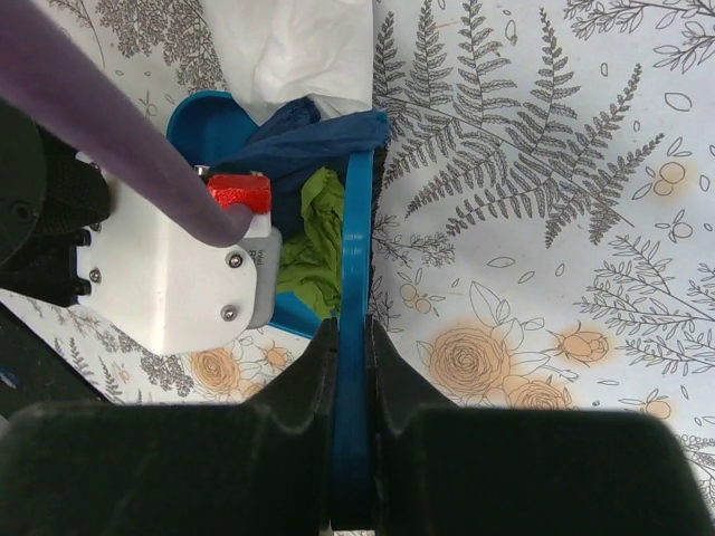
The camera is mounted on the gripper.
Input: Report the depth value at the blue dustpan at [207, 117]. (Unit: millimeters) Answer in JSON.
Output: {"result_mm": 235}
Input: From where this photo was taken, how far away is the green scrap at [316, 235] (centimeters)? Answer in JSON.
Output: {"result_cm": 18.5}
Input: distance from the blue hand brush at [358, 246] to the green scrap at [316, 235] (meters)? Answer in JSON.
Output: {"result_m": 0.055}
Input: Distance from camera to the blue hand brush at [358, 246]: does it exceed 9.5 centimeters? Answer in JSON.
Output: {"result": true}
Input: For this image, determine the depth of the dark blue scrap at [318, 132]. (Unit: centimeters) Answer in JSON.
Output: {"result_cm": 15.3}
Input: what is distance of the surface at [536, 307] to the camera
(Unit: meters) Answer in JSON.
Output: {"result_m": 0.210}
